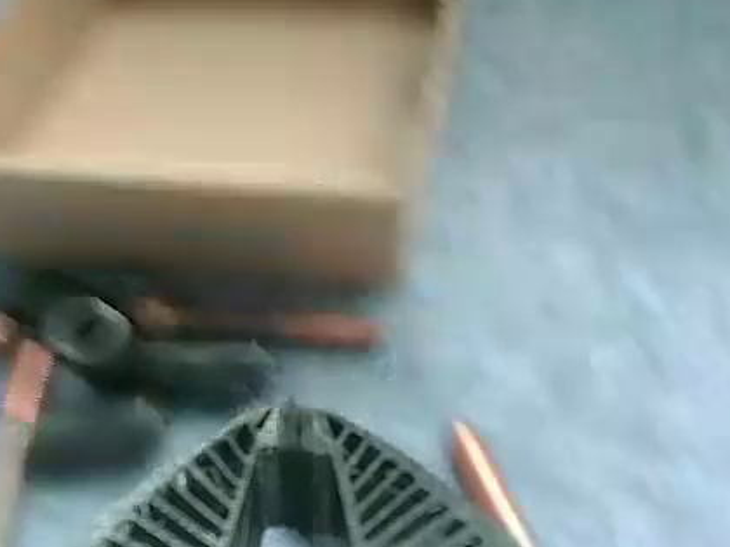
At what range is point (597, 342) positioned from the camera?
0.22 meters

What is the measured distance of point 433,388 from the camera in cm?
22.1

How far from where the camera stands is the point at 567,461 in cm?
20.9

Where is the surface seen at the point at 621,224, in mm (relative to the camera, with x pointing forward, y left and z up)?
(243, -79, 15)

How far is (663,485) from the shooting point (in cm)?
20.5

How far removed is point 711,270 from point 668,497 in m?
0.07

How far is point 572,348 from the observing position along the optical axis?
222 millimetres

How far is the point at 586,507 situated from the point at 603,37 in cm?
20.3

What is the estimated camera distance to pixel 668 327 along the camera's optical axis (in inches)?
8.79

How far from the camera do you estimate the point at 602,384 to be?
0.22 meters

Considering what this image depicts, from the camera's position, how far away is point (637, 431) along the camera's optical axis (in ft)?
0.69

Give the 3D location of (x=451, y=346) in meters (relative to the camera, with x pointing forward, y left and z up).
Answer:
(0.226, -0.025, -0.021)

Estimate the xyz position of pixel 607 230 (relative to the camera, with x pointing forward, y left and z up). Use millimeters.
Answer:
(242, -75, 13)

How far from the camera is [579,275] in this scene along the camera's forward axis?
234 millimetres

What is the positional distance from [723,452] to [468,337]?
7.3 cm

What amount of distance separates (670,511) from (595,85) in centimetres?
16.2
